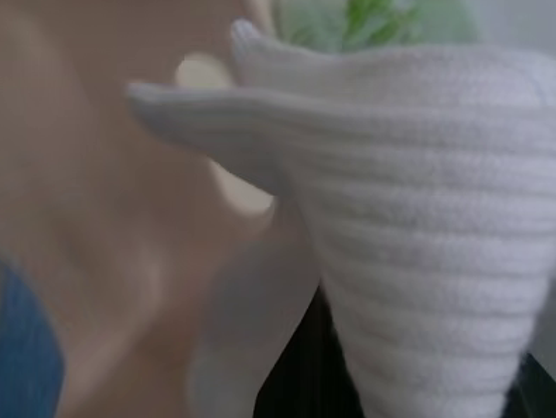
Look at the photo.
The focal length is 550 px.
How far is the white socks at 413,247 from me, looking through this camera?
5.3 centimeters.
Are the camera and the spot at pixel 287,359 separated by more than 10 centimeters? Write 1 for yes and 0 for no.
0
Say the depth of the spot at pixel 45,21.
22.7 centimeters.
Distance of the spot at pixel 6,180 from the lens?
22.0 centimeters.
